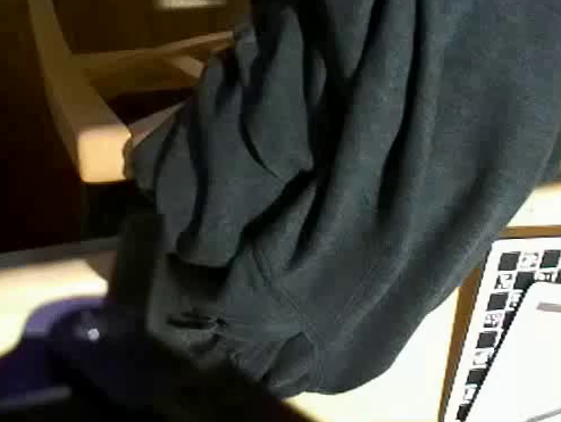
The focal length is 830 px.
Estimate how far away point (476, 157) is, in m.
0.459
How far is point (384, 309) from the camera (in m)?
0.507
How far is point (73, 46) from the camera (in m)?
1.334
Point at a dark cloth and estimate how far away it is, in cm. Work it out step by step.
Pixel: (344, 165)
Edges: (251, 24), (529, 191)
Span in pixels = sqrt((529 - 251)^2 + (191 - 24)^2) = 324 px
Actual span: about 18.3 cm
Depth = focal length * actual span / span in pixels = 830 * 18.3 / 324 = 46.9 cm
